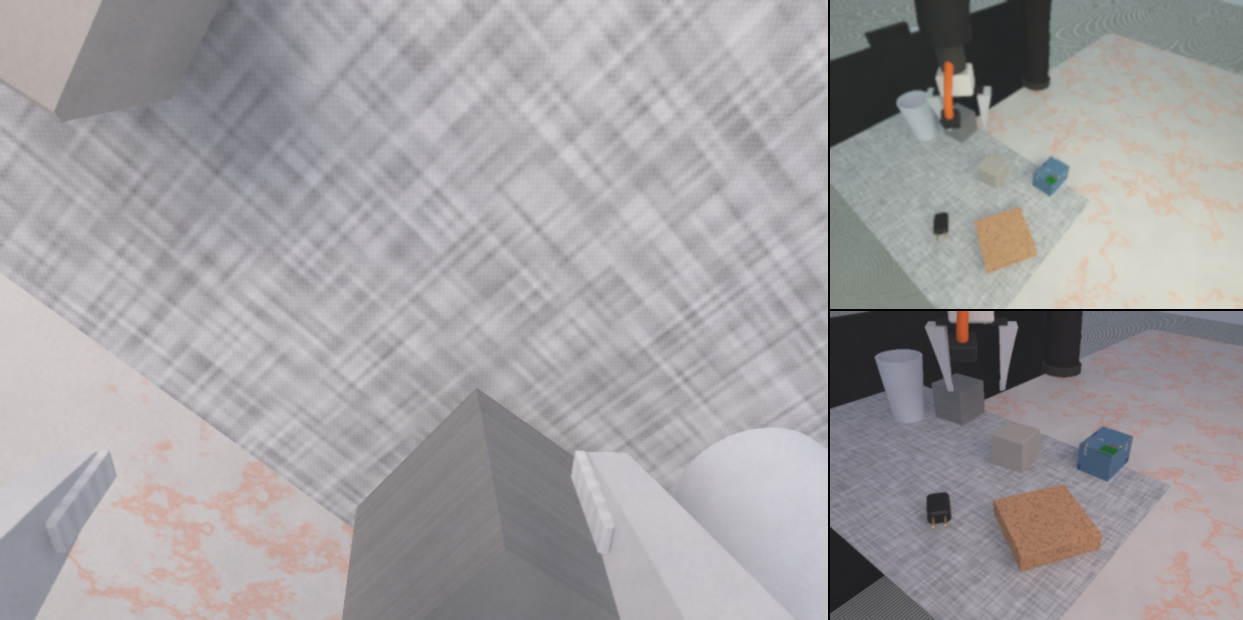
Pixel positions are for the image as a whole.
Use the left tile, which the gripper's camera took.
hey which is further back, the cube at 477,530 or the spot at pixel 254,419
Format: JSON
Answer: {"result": "spot at pixel 254,419"}
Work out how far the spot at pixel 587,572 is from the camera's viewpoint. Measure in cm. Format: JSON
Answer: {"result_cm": 12.8}
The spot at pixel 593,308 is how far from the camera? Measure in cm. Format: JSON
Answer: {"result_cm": 15.6}
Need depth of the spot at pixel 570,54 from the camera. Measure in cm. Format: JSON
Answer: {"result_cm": 13.0}
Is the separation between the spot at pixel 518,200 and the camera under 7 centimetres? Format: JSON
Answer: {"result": false}
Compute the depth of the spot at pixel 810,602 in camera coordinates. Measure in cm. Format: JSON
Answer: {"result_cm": 12.3}
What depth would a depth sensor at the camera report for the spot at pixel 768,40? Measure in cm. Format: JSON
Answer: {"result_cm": 12.8}
